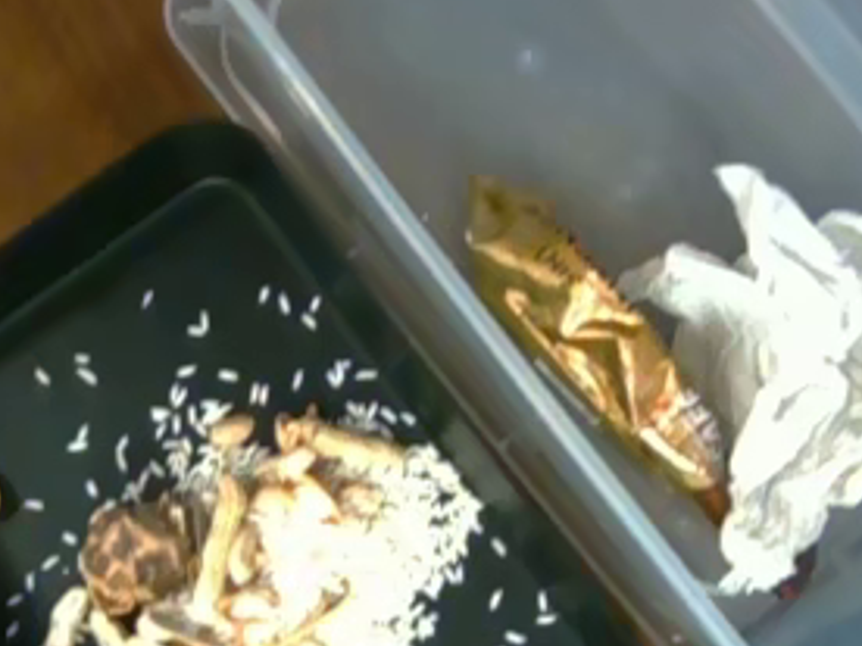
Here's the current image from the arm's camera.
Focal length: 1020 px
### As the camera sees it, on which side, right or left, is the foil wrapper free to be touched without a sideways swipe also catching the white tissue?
left

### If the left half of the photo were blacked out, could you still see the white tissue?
yes

